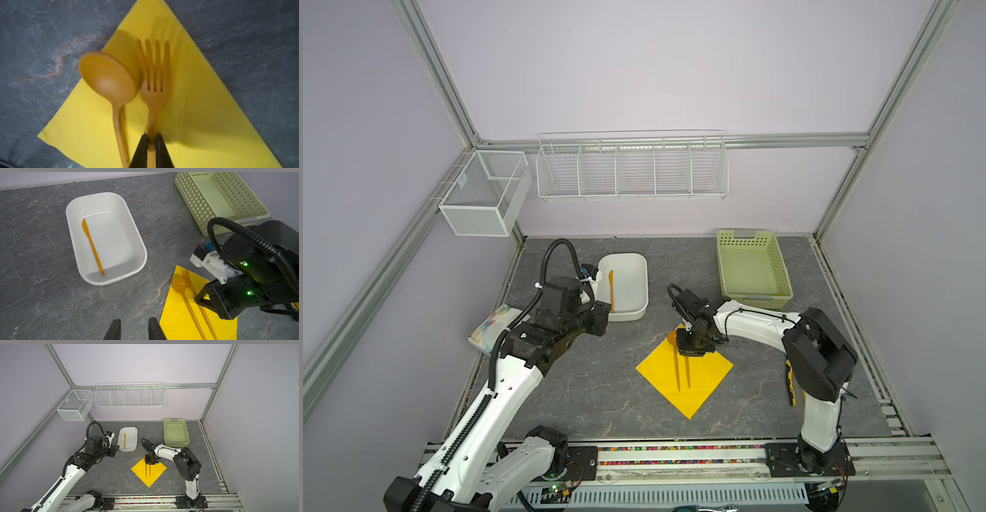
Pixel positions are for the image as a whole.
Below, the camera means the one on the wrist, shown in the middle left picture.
<question>Would a move to the left bring the gripper in line with the knife at [92, 247]?</question>
<answer>yes</answer>
<question>How far past the fingertips, in the pointing direction, is the knife at [92, 247] (millimeters)? Roughly is fine. Number only.</question>
<answer>269</answer>
<question>What lateral offset do the fingertips have to make up to be aligned with the white tub at [116, 239] (millimeters)? Roughly is fine. Number only. Positive means left.</question>
<answer>46</answer>
<question>The white tub at [116, 239]: how far in front of the fingers, along the direction the hand points (millimeters)? Roughly is fine. Number only.</question>
<answer>301</answer>
